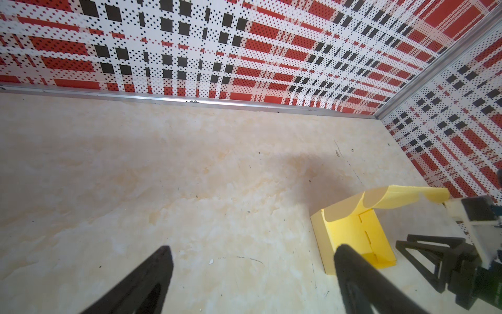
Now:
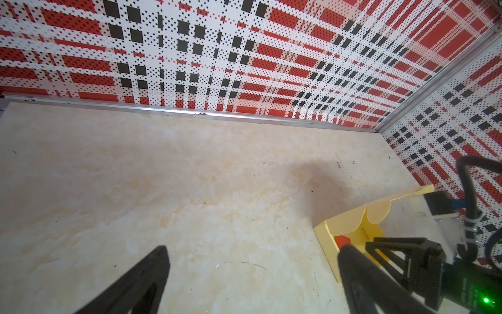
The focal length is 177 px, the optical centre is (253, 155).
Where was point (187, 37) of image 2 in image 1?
[171, 14]
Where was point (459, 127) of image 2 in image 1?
[461, 111]
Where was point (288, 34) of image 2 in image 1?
[284, 11]
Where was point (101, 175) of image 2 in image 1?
[83, 170]
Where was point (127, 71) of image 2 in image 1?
[107, 55]
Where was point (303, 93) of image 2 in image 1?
[300, 78]
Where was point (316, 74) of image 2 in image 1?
[314, 56]
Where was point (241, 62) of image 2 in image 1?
[234, 43]
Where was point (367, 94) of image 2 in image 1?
[367, 78]
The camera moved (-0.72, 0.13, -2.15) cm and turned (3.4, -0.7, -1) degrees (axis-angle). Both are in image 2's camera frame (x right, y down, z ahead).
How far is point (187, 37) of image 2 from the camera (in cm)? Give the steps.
Same point in image 1: (171, 14)
Lens distortion: small, but non-square pixels can throw off triangulation
Depth by eye ~ 35.5 cm
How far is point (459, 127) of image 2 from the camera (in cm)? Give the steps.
Same point in image 1: (461, 111)
Lens distortion: small
Without the rotation = (461, 111) rotated by (-3.4, 0.7, 1) degrees = (464, 125)
Shift in x = 464 - 459 = 5 px, too small to triangulate
Depth by eye ~ 62.7 cm
